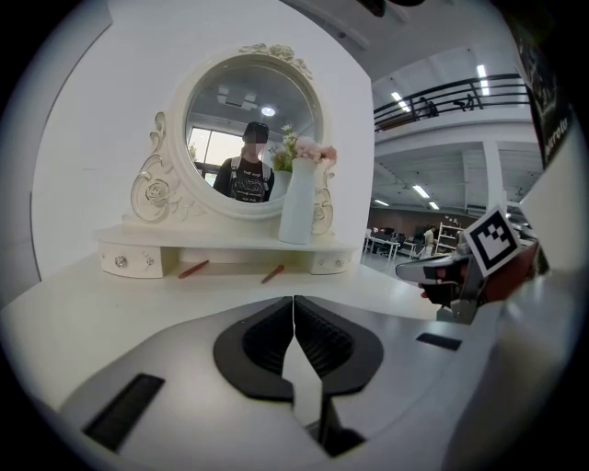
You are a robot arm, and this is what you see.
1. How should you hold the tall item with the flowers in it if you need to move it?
Gently and upright.
2. What's the z-distance of the surface at (x=370, y=244) from the camera (centimetres)?
I'd say 517 cm.
3. Depth estimate for the vase located at (x=297, y=204), please. Use centimetres.
Roughly 36 cm.
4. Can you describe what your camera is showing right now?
Your gripper is in front of a cream-white vanity with an ornate round mirror, small drawers and a white vase of flowers. Two thin reddish-brown items lie on the white surface, and a person in a dark cap is reflected in the mirror. To the right, a black-and-white square marker stands out against a large indoor space with ceiling lights and a railing above.
5. The surface at (x=354, y=120) is less than 20 cm from camera, true? Yes or no?
no
6. Which is closest to the camera between the surface at (x=269, y=178) and the surface at (x=413, y=222)?
The surface at (x=269, y=178) is closer.
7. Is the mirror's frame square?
No, the mirror's frame is rounded.
